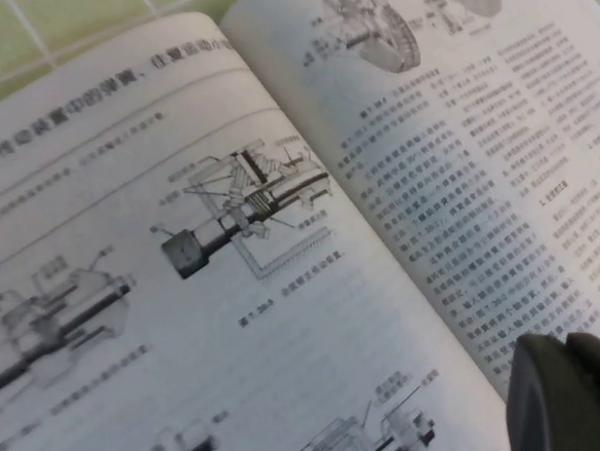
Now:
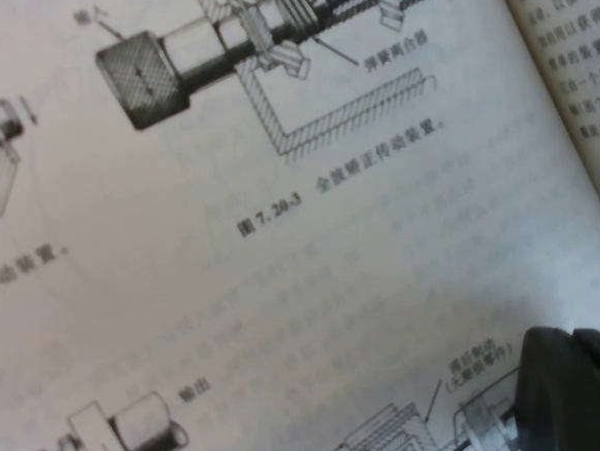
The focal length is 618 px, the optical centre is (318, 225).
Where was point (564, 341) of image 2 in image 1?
on the gripper
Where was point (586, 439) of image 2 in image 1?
on the gripper
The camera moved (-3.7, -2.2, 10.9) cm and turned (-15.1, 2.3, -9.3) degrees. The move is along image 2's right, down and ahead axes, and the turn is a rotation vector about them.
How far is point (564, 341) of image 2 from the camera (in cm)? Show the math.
Same point in image 1: it moves with the camera, so can't triangulate
Depth ≈ 10.6 cm
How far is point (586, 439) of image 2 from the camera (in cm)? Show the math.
Same point in image 1: it moves with the camera, so can't triangulate
Depth ≈ 7.6 cm
